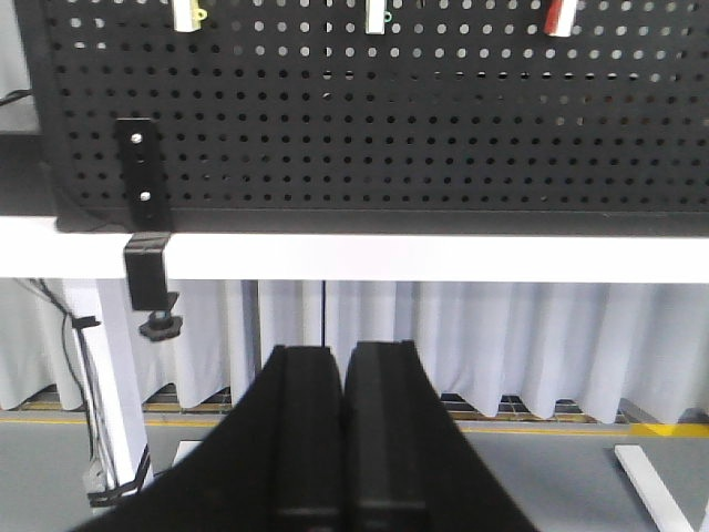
- Could you figure out which of pixel (587, 350) and the pegboard at (388, 133) is farther away?
- pixel (587, 350)
- Could you figure out which of pixel (534, 378) and pixel (514, 104) is farther away?
- pixel (534, 378)
- How far does the pegboard at (388, 133) sit from pixel (352, 73)? No need to be exact.
- about 2 inches
